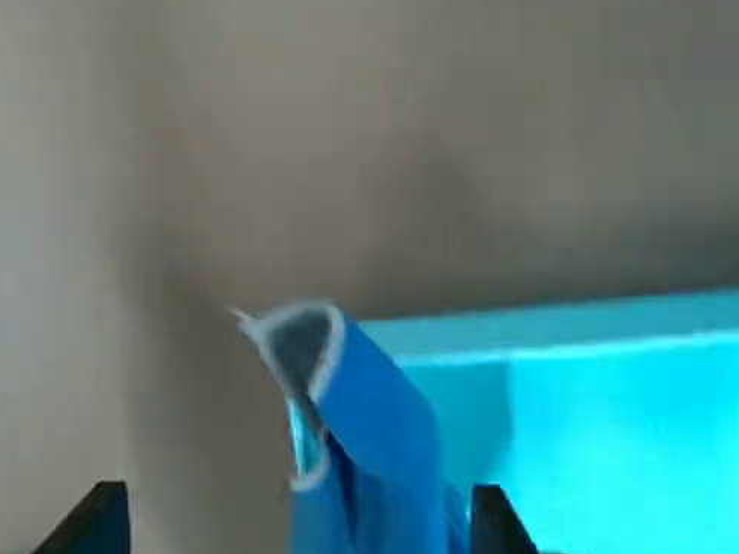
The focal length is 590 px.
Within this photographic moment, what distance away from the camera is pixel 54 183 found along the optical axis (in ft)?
1.084

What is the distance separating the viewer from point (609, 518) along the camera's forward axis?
37.4 cm

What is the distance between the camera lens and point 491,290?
349 millimetres

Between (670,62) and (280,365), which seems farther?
(670,62)

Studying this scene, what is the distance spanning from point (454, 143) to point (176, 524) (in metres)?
0.299

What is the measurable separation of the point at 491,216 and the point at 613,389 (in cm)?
13.0

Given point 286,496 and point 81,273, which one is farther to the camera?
point 286,496

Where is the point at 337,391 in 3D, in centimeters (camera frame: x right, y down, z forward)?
(-1.1, 3.9, 19.8)

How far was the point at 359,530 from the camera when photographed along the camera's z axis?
0.221 meters

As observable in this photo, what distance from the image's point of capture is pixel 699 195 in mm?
343

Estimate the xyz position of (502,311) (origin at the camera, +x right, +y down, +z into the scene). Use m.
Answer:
(0.076, 0.020, 0.342)

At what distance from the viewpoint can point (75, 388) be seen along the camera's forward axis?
0.352 meters

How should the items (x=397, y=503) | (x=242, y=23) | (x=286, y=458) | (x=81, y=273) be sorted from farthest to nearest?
(x=286, y=458) > (x=81, y=273) > (x=242, y=23) > (x=397, y=503)

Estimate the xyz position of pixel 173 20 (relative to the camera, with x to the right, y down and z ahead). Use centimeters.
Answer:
(-10.7, -14.0, 31.8)

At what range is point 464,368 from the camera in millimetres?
353

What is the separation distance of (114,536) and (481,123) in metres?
0.279

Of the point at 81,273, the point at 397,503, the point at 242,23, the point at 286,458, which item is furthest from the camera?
the point at 286,458

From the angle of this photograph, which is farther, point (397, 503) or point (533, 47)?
point (533, 47)

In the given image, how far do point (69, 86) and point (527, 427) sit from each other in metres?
0.335

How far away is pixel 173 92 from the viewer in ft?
1.063

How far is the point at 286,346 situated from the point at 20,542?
29.3 centimetres

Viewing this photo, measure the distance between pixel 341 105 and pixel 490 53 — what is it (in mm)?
85

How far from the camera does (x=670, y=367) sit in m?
0.356
